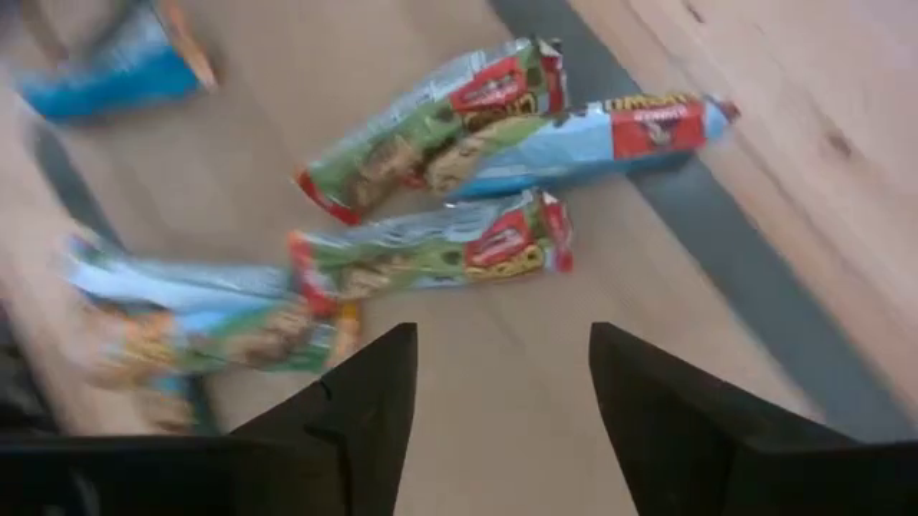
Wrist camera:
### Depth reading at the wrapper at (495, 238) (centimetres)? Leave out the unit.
19.1

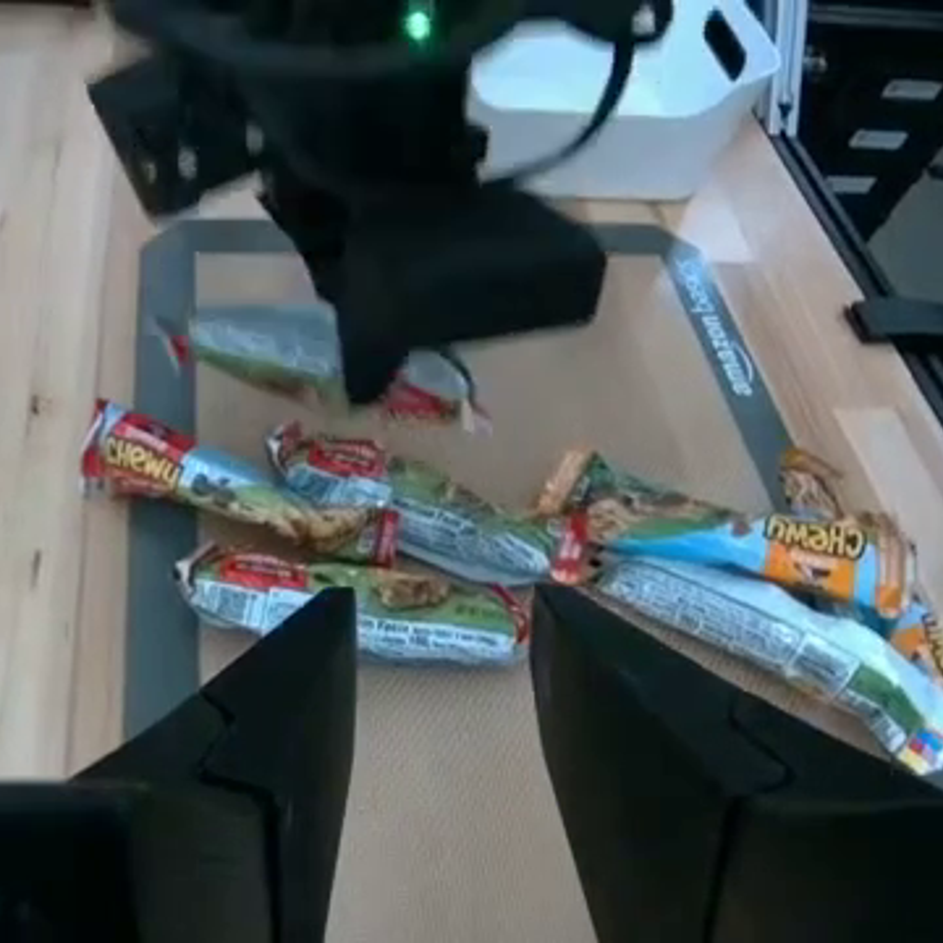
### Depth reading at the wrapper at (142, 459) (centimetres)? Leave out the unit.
31.0

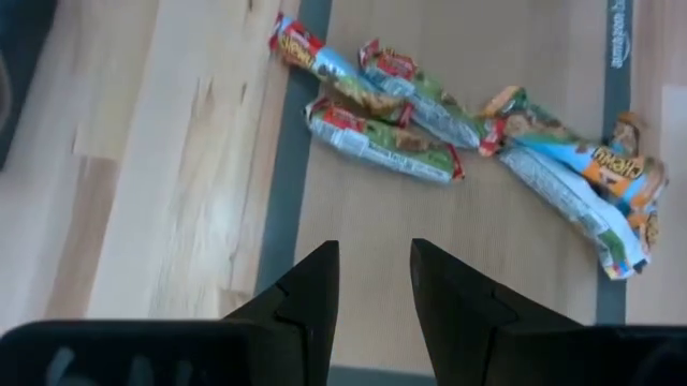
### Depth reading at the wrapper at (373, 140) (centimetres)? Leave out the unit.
25.7

